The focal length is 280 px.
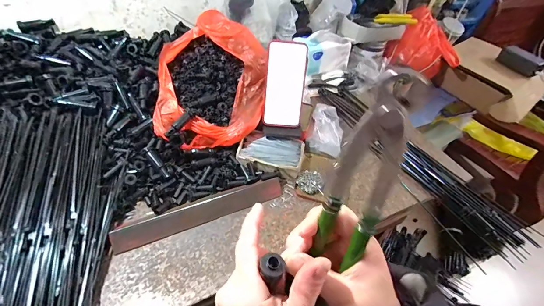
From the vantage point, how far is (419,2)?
0.853 metres

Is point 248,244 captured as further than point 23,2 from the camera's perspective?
No

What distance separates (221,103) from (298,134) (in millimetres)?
173

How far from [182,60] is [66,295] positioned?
0.441 meters

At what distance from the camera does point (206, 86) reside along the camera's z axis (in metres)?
0.575

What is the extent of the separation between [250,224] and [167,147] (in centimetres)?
34.7

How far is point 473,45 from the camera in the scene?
3.484ft

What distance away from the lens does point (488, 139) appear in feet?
4.708

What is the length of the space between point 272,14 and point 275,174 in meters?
0.466

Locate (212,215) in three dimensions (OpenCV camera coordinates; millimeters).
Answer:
(-103, 109, 478)

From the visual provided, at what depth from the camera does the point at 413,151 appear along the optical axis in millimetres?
634

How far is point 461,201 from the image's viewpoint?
0.549 meters

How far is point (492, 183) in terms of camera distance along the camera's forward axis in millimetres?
1377

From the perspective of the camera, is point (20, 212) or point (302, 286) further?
point (20, 212)

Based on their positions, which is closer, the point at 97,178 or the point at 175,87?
the point at 97,178

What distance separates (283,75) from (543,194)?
1.407 meters

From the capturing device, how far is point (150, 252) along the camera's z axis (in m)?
0.428

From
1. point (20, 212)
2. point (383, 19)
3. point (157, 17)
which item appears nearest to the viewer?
point (20, 212)

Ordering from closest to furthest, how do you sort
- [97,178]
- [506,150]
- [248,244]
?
1. [248,244]
2. [97,178]
3. [506,150]

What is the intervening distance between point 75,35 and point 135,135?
33.5 cm

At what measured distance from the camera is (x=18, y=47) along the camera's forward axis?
0.576 meters

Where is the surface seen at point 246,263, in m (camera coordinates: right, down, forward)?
(-0.019, 0.081, 0.204)

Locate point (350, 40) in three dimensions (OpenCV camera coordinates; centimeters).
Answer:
(22.3, -31.9, 78.4)
